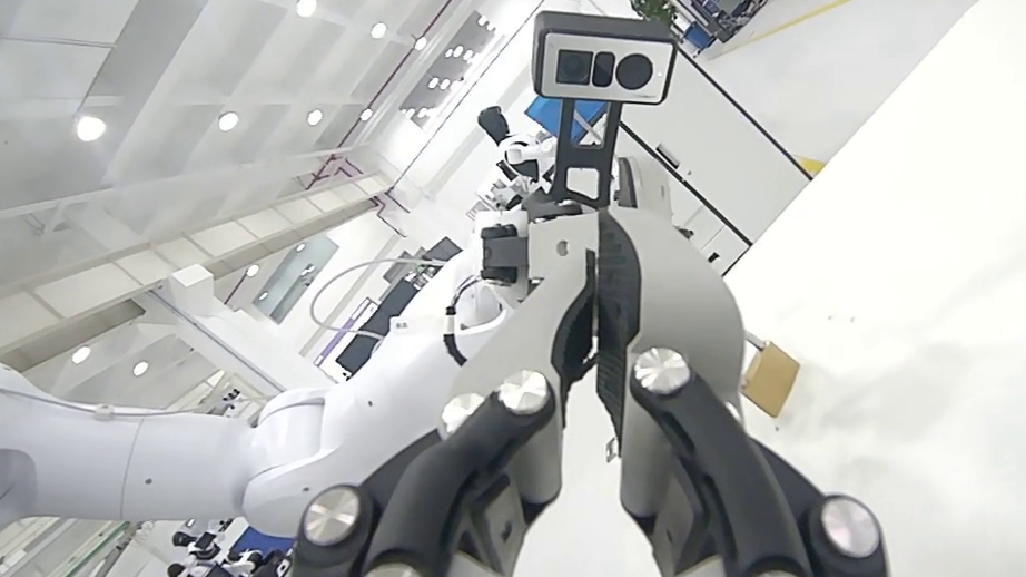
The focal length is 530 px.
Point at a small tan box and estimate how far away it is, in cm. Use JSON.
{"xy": [770, 375], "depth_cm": 39.3}
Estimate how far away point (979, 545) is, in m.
0.209
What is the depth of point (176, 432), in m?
0.444
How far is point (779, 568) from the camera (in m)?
0.066
